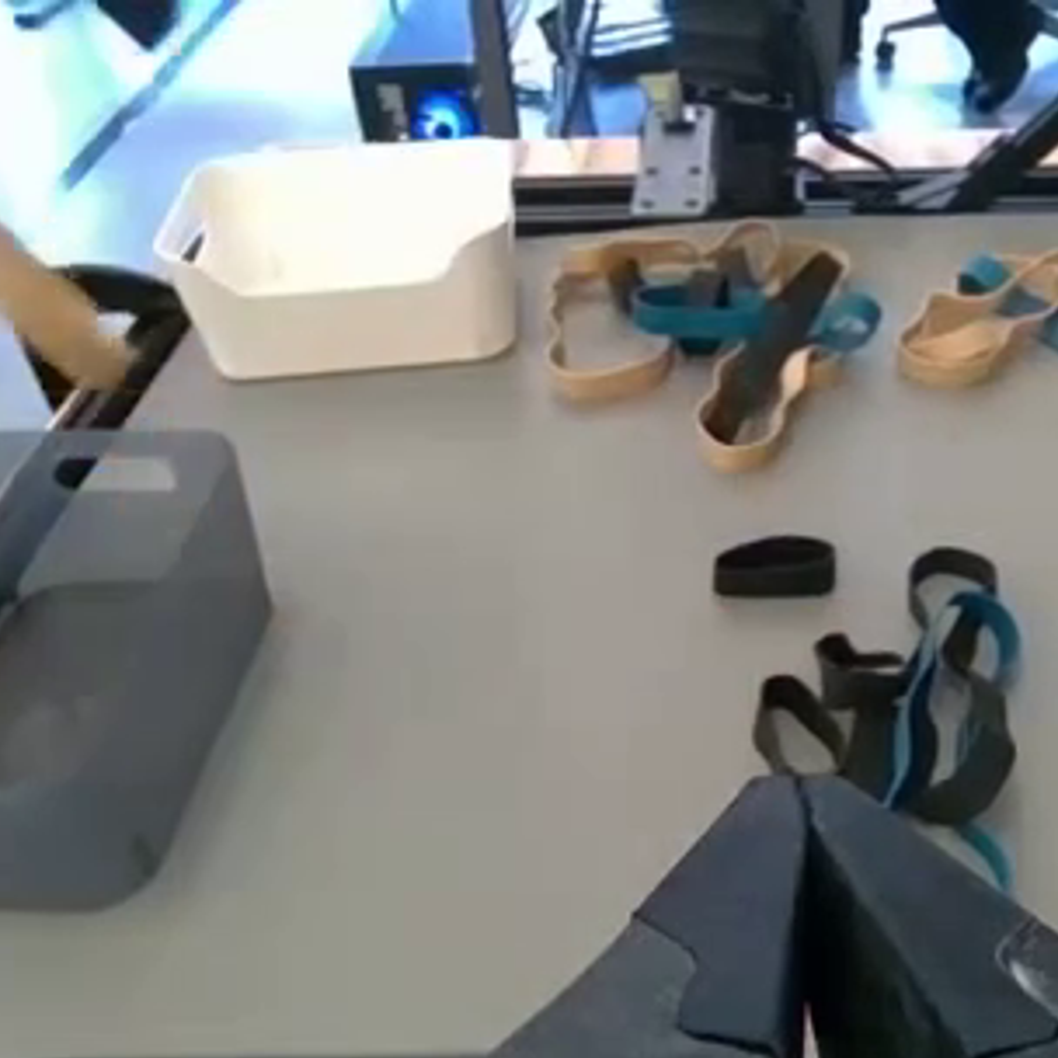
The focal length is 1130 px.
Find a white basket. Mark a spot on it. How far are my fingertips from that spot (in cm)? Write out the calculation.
Where the fingertips would meet: pixel (796, 835), depth ≈ 11.0 cm
White basket: pixel (328, 245), depth ≈ 73.8 cm
Forward = object depth − fingertip depth = 73.8 − 11.0 = 62.8 cm
Right of the fingertips ≈ -24.9 cm
Down from the fingertips ≈ -27.7 cm
Total distance = √(forward² + right² + down²) = √(62.8² + (-24.9)² + (-27.7)²) = 73.0 cm
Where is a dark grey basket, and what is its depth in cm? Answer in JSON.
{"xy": [12, 708], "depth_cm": 47.3}
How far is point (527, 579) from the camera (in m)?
0.52
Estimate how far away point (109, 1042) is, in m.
0.37
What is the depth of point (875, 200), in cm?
76.9
